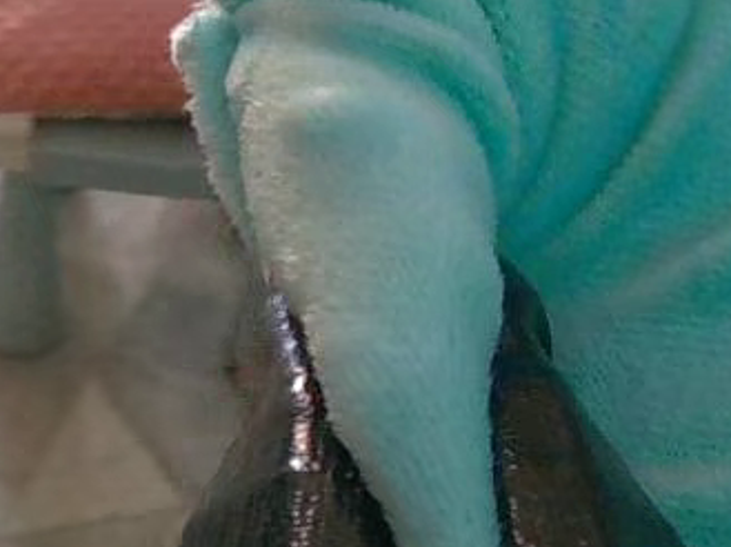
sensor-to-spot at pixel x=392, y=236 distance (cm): 6.5
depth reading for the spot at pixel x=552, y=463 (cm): 6.2
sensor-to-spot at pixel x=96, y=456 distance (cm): 95.6
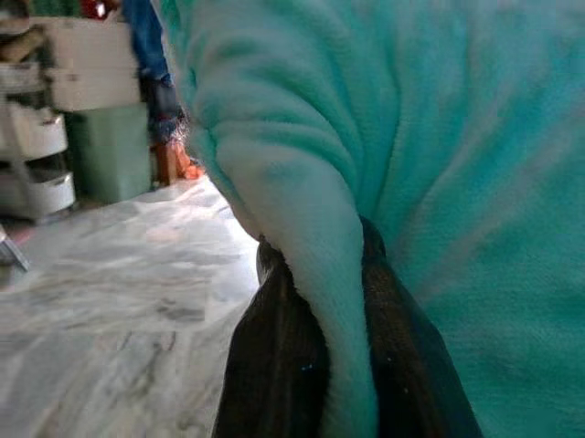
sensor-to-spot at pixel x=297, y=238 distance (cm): 6.4
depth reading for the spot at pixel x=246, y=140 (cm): 8.5
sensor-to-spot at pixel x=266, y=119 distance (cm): 8.8
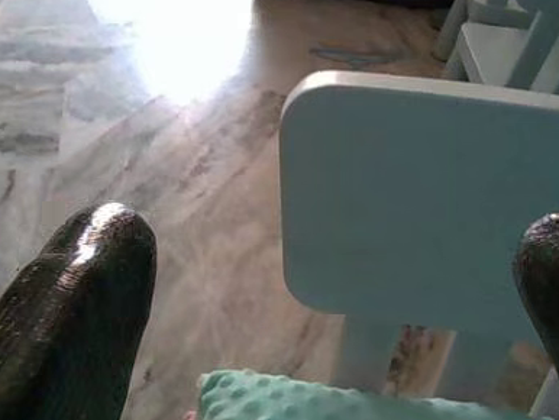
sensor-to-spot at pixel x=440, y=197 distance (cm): 41.4
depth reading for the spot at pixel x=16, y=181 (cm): 125.6
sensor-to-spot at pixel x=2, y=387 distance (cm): 6.0
